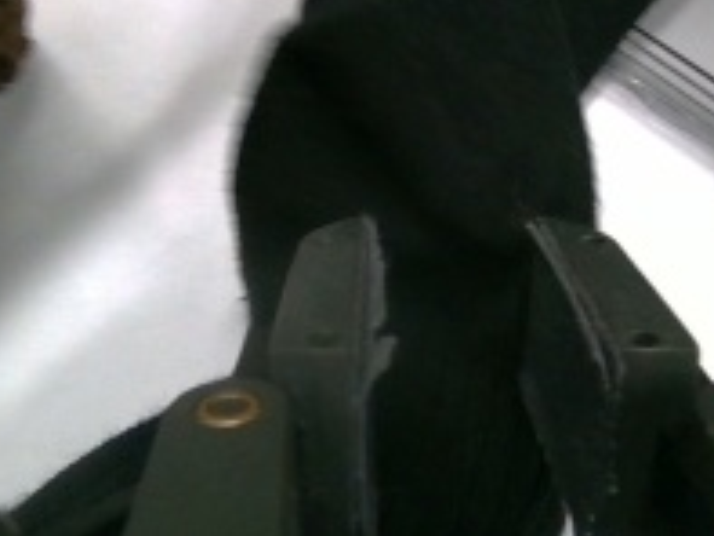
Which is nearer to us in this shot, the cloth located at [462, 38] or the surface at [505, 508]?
The surface at [505, 508]
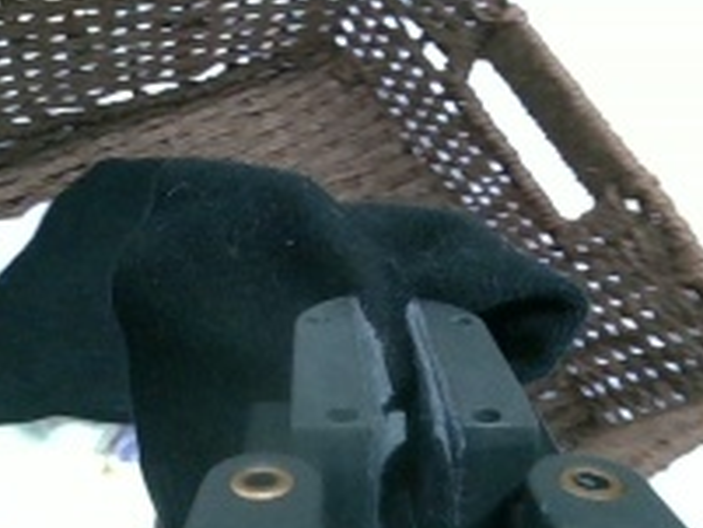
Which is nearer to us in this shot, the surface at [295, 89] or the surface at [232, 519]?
The surface at [232, 519]
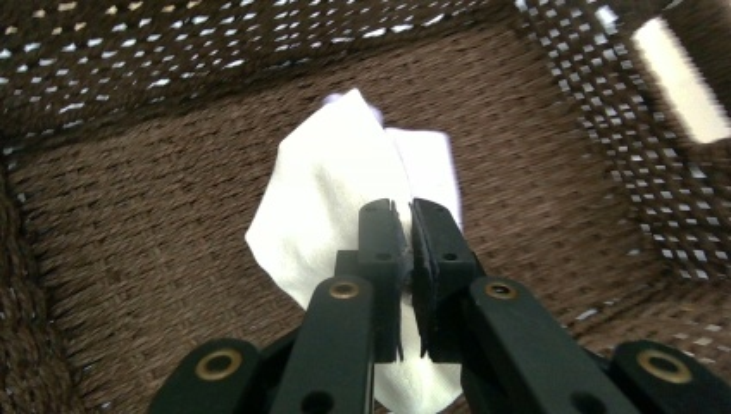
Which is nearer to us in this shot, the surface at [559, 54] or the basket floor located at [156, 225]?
The basket floor located at [156, 225]
